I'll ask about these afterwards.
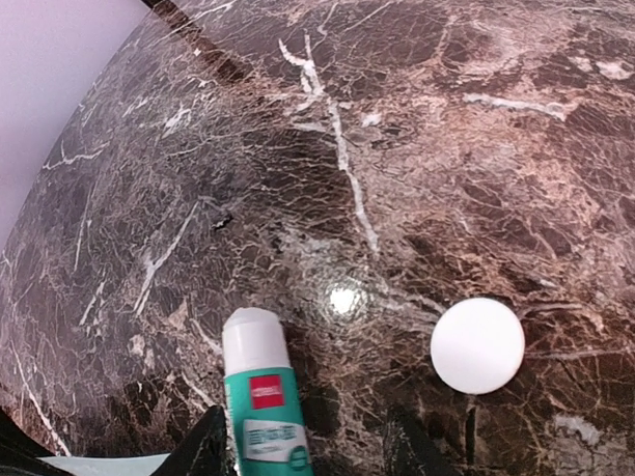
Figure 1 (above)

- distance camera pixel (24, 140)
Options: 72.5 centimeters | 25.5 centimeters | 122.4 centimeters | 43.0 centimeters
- 43.0 centimeters
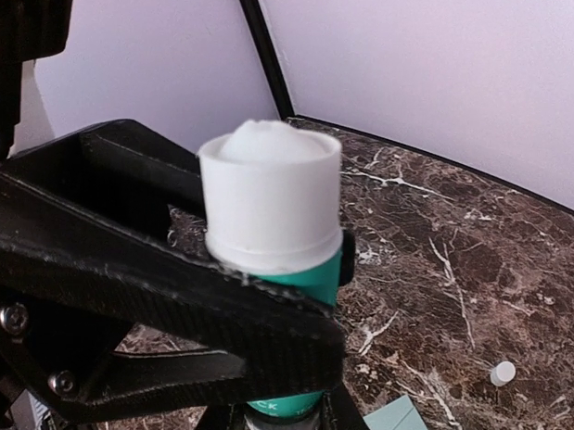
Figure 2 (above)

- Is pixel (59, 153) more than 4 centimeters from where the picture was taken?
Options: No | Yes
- Yes
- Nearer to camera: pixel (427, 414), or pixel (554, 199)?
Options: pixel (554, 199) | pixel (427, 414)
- pixel (427, 414)
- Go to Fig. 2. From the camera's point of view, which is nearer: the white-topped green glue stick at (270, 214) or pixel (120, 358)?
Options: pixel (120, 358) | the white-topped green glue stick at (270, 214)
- the white-topped green glue stick at (270, 214)
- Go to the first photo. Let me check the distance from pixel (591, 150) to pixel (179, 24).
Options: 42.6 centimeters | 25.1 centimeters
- 42.6 centimeters
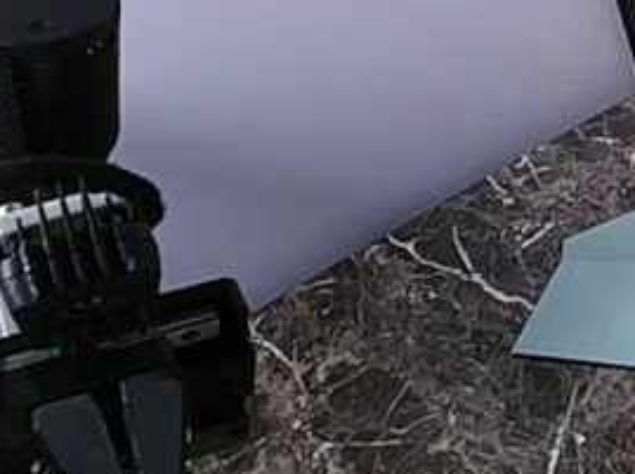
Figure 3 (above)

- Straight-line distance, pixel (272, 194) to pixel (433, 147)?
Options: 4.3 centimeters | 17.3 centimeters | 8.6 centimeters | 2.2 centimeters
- 17.3 centimeters
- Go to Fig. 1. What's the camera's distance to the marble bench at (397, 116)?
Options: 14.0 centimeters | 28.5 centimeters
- 14.0 centimeters
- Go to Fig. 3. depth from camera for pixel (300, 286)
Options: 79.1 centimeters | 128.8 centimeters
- 79.1 centimeters
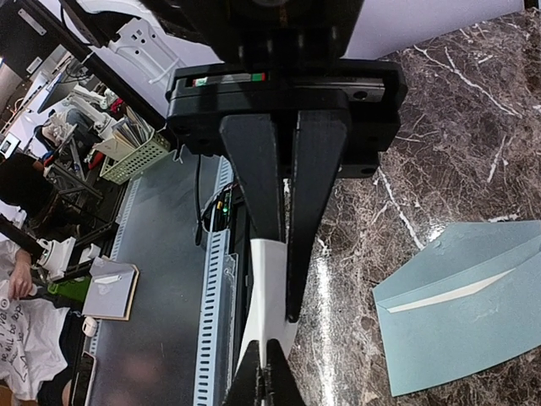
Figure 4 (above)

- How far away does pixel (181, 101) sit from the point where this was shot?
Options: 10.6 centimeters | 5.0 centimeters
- 10.6 centimeters
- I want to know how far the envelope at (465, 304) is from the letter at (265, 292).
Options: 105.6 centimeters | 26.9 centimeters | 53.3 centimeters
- 26.9 centimeters
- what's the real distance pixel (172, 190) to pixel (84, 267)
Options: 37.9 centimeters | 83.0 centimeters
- 37.9 centimeters
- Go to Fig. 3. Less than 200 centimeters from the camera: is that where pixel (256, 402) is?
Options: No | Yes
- Yes
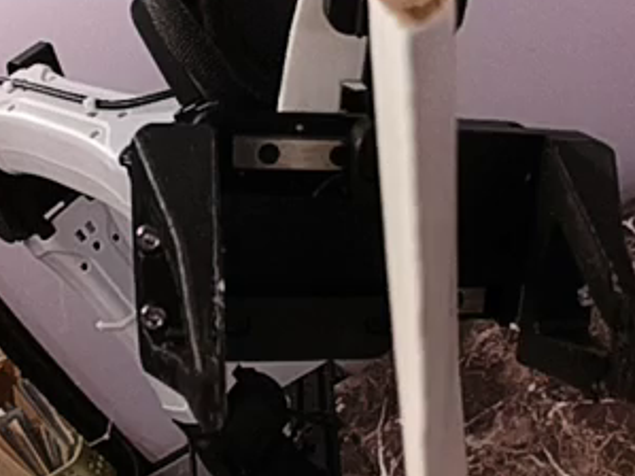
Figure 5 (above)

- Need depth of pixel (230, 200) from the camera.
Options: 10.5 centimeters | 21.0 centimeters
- 21.0 centimeters
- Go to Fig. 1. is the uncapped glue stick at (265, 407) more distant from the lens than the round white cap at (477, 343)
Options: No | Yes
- Yes
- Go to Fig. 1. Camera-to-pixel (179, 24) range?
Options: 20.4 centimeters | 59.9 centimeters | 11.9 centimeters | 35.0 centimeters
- 35.0 centimeters
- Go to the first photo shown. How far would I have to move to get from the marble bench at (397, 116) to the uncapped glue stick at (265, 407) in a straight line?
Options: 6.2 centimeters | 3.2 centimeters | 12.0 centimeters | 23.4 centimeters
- 12.0 centimeters
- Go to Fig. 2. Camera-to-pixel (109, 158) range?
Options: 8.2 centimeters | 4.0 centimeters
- 8.2 centimeters
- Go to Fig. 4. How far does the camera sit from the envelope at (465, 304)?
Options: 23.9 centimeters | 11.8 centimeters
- 23.9 centimeters
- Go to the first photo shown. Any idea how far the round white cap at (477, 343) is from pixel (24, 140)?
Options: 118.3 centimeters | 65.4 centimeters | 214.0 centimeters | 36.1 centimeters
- 65.4 centimeters
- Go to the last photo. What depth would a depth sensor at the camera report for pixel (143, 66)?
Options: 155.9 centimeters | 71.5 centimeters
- 71.5 centimeters
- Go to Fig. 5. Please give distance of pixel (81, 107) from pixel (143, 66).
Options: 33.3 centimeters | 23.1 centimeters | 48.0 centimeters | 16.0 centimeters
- 33.3 centimeters
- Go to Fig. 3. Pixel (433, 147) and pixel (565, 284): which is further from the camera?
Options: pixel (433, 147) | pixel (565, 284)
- pixel (433, 147)
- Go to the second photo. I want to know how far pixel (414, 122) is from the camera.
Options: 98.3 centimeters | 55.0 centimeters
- 55.0 centimeters
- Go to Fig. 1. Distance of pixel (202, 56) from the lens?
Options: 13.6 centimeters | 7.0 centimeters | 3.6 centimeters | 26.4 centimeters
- 26.4 centimeters
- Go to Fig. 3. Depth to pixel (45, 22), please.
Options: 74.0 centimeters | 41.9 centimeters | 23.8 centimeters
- 23.8 centimeters
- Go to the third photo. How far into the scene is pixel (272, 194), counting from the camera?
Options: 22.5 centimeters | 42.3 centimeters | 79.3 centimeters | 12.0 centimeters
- 79.3 centimeters
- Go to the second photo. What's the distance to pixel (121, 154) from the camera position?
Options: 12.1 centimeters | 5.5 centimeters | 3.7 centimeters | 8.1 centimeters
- 8.1 centimeters
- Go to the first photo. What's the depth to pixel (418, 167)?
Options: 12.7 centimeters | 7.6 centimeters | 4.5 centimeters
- 12.7 centimeters
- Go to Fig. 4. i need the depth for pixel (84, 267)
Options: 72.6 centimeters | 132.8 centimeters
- 72.6 centimeters
